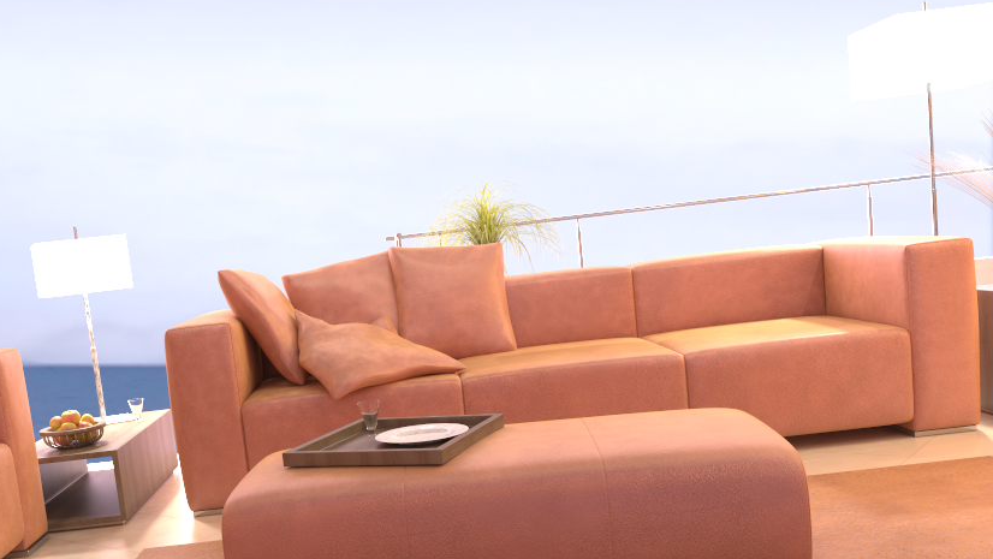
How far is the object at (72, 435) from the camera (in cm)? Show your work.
Edge pixels: (38, 433), (105, 428)
Actual size ≈ 24.1 cm
Apparent size = √((105 − 38)² + (433 − 428)²) = 67 px
Focal length ≈ 1070 px
Depth = focal length × actual size ÷ apparent size = 1070 × 24.1 ÷ 67 = 384.9 cm
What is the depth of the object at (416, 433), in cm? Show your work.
Edge pixels: (374, 436), (466, 430)
Actual size ≈ 23.5 cm
Apparent size = √((466 − 374)² + (436 − 430)²) = 92 px
Depth = focal length × actual size ÷ apparent size = 1070 × 23.5 ÷ 92 = 273.3 cm
